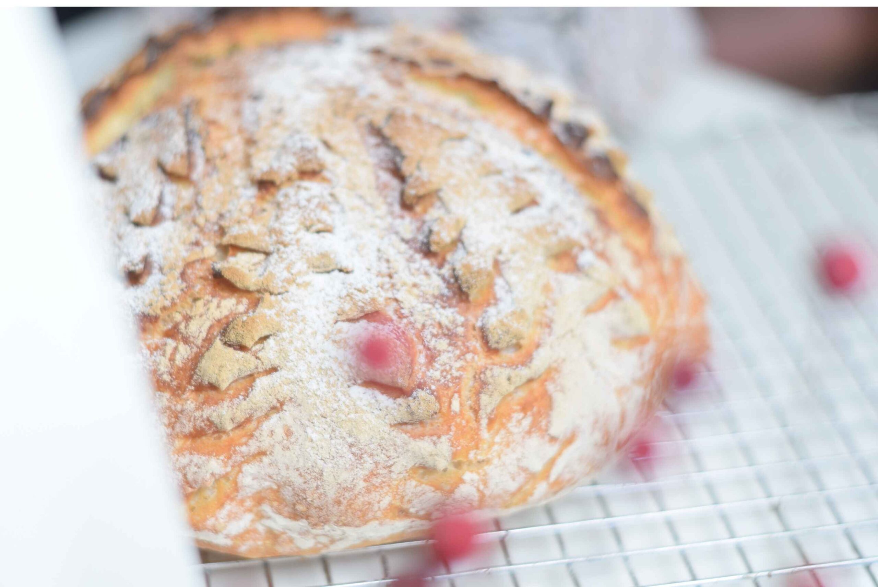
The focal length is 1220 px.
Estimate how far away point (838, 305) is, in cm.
46.0
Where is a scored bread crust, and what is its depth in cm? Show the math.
Pixel: (391, 243)
Opposite edges: (88, 124), (645, 418)
Apparent size = sqrt((645 - 88)^2 + (418 - 124)^2) = 630 px
Real size: about 18.5 cm
Distance = focal length * real size / apparent size = 1220 * 18.5 / 630 = 35.8 cm
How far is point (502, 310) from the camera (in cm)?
34.9
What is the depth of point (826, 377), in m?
0.426
